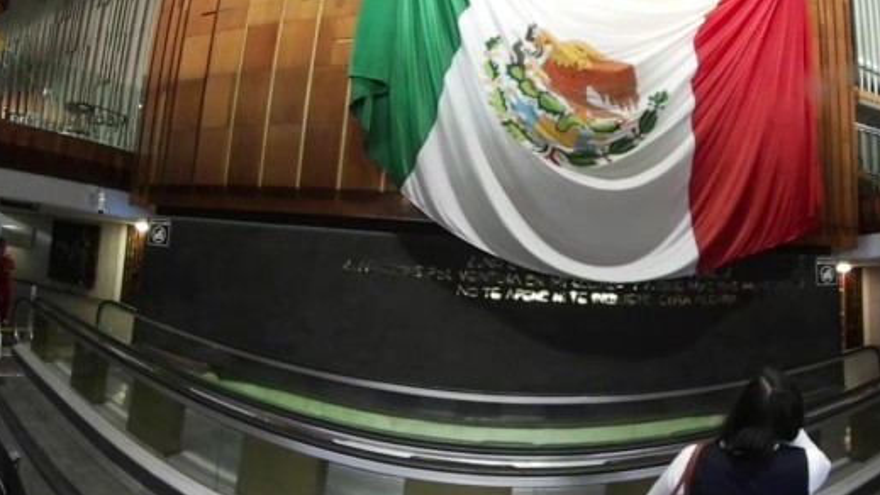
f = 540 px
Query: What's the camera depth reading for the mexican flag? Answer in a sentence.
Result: The mexican flag sits about 4.78 metres away.
